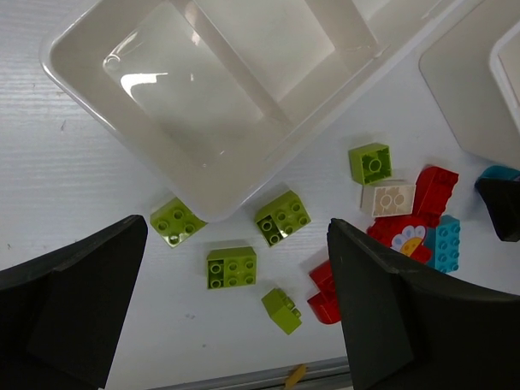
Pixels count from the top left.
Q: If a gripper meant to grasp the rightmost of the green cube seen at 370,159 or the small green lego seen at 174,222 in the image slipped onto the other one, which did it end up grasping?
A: the small green lego
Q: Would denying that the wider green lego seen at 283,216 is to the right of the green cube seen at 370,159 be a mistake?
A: no
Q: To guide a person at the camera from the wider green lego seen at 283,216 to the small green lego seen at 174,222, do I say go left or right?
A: left
